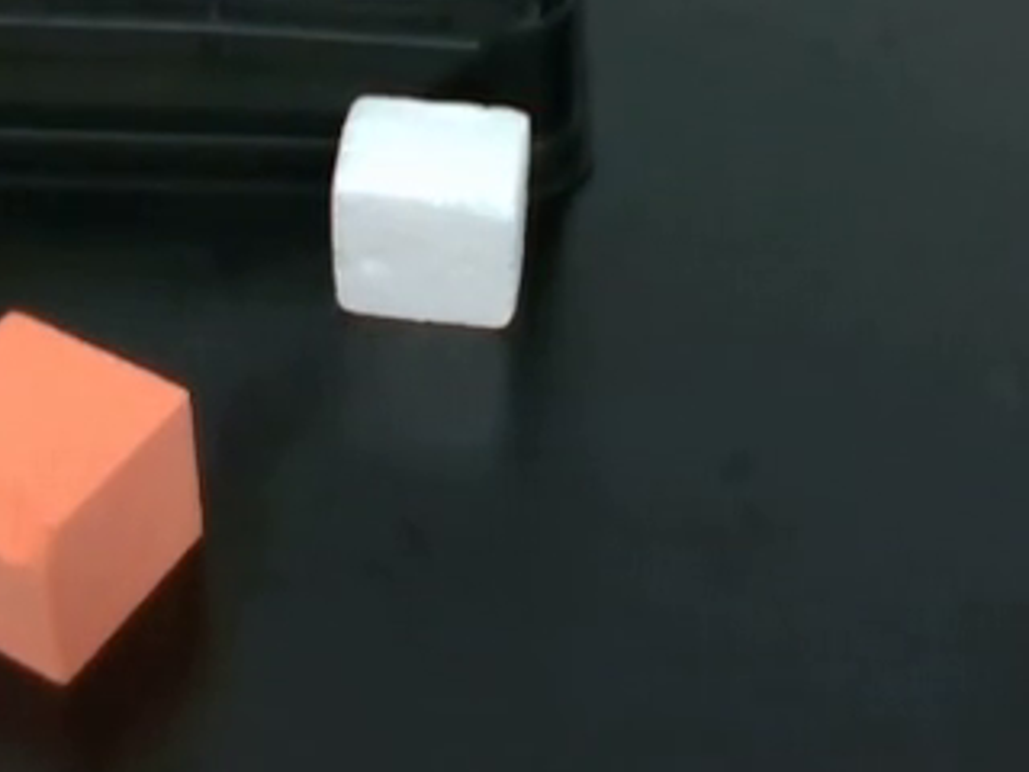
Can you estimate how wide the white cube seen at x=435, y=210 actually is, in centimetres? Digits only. 3.2
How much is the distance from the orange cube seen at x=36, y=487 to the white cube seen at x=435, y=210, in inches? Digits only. 3.3
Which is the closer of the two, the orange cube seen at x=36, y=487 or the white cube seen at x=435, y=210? orange cube
